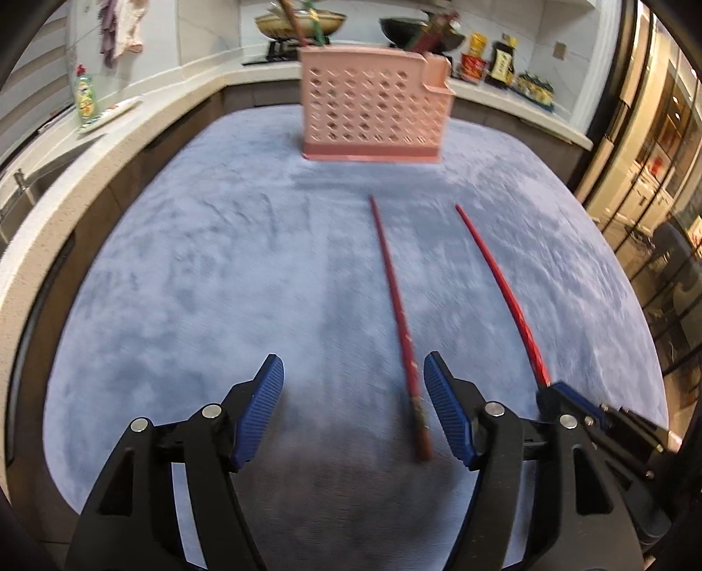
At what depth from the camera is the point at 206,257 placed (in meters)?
0.208

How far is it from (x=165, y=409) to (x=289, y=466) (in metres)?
0.090

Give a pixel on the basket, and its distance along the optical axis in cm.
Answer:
(373, 118), 27.1 cm

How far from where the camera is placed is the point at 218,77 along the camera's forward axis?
1.594 ft

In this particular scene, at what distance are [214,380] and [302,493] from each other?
88 millimetres

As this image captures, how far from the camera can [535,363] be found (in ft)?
0.546

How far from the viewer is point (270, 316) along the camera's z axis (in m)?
0.181

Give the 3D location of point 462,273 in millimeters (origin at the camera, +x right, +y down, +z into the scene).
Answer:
(93, -10, 214)

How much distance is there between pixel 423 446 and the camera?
5.26 inches

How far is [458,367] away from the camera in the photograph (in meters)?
0.165

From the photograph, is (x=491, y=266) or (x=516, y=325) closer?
(x=516, y=325)

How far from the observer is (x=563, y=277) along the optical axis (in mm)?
220

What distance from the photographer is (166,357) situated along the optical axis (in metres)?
0.153

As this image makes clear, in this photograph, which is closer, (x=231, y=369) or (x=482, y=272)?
(x=231, y=369)

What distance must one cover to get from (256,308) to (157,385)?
0.094m

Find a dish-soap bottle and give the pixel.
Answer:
(86, 94)

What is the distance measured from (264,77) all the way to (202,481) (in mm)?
816

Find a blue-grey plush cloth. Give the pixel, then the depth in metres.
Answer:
(197,263), 0.204 metres

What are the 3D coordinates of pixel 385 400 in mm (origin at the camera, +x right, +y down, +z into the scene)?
(20, 70, 151)

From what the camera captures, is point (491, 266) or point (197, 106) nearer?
point (491, 266)
